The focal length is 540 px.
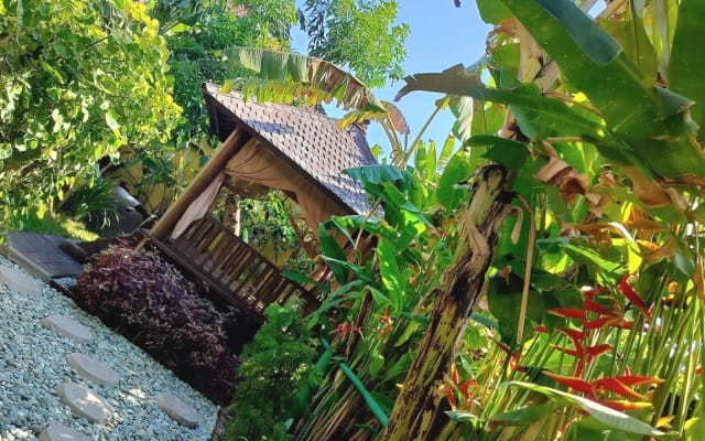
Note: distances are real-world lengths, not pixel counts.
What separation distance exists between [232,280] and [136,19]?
406 cm

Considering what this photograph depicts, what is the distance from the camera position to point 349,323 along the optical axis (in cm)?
259

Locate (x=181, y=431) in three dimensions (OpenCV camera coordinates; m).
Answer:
(-1.05, 1.29, 3.33)

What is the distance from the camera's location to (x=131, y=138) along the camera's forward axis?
9.35ft

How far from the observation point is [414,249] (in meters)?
2.45

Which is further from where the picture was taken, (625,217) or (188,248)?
(188,248)

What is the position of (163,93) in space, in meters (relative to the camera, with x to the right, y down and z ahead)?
(-0.87, -0.58, 2.49)

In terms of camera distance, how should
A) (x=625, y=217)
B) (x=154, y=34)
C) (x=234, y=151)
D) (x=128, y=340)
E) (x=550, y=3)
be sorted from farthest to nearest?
(x=234, y=151)
(x=128, y=340)
(x=154, y=34)
(x=625, y=217)
(x=550, y=3)

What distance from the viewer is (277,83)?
5125 millimetres

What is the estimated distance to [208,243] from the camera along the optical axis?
6.18m

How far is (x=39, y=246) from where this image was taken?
5633mm

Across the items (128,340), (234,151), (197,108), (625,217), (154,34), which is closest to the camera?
(625,217)

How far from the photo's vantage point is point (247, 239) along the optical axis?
33.5ft

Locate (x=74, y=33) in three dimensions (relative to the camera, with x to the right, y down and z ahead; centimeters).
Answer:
(-99, -66, 193)

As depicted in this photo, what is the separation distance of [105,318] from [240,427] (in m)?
2.87

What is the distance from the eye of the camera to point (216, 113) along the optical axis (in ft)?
20.0

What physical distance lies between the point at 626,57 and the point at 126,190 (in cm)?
1143

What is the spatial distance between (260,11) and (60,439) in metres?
9.33

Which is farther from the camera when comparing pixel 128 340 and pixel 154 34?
pixel 128 340

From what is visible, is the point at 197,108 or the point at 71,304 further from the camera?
the point at 197,108

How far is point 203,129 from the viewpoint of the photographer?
945 cm

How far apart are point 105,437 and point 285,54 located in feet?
10.5

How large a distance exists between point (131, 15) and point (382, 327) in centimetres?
175
